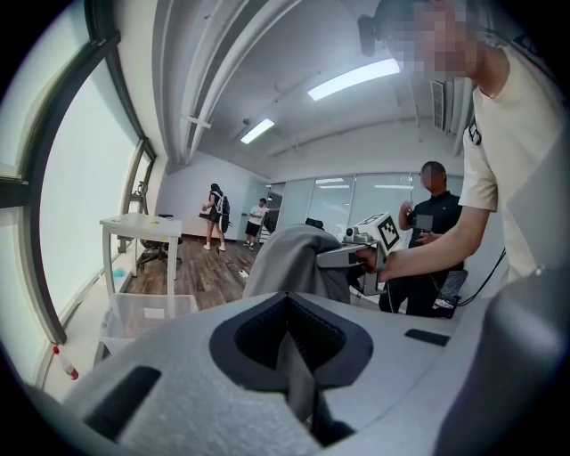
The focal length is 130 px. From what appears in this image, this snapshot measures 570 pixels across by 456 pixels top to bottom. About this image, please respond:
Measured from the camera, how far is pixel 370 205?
2.424 m

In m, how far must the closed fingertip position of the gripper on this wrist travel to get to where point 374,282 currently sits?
0.222

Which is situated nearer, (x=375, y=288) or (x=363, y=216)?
(x=375, y=288)

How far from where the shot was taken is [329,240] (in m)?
0.230

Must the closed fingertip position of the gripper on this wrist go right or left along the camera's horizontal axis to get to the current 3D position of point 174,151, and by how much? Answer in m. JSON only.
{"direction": "left", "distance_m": 2.544}

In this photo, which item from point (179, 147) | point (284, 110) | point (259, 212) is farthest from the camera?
point (259, 212)

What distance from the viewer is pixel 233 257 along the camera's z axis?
2973mm

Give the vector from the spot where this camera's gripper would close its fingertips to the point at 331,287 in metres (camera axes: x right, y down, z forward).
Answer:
(0.068, 0.046, 0.097)

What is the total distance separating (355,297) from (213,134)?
577.5 centimetres

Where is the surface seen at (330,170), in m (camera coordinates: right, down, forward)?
(1.124, -1.452, 3.155)

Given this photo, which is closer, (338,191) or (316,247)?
(316,247)

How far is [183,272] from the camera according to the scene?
1676mm

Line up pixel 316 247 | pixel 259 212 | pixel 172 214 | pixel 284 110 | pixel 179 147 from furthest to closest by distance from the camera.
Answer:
1. pixel 259 212
2. pixel 172 214
3. pixel 284 110
4. pixel 179 147
5. pixel 316 247

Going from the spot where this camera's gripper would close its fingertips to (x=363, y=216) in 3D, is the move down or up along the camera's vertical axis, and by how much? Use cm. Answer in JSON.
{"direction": "up", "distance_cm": 27.7}

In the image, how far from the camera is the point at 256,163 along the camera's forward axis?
4.537 m

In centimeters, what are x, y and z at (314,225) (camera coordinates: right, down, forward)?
(57.1, -4.3, 265.7)

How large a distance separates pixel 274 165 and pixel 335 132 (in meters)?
2.590

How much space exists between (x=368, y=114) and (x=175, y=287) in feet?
14.435

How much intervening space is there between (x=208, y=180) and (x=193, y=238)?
1.811 meters

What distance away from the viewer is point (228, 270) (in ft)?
7.393

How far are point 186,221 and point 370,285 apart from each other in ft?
14.403

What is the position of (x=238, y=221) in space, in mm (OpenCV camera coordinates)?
(-1634, -225, 4416)

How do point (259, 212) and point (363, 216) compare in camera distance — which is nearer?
point (363, 216)

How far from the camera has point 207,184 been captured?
142.43 inches

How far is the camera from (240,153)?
411.1 cm

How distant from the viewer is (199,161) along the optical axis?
3381 mm

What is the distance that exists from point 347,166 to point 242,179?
3.294 metres
